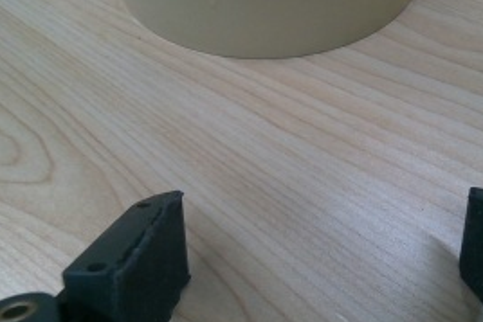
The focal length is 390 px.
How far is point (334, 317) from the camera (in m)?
0.097
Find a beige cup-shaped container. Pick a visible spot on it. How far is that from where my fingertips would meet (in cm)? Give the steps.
Where the fingertips would meet: pixel (321, 215), depth ≈ 11.2 cm
Beige cup-shaped container: pixel (242, 13), depth ≈ 12.4 cm
Forward = object depth - fingertip depth = 12.4 - 11.2 = 1.2 cm
Right of the fingertips ≈ -2.4 cm
Down from the fingertips ≈ -6.3 cm
Distance = √(forward² + right² + down²) = √(1.2² + (-2.4)² + (-6.3)²) = 6.8 cm
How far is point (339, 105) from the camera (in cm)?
13.0
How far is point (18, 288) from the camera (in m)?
0.100
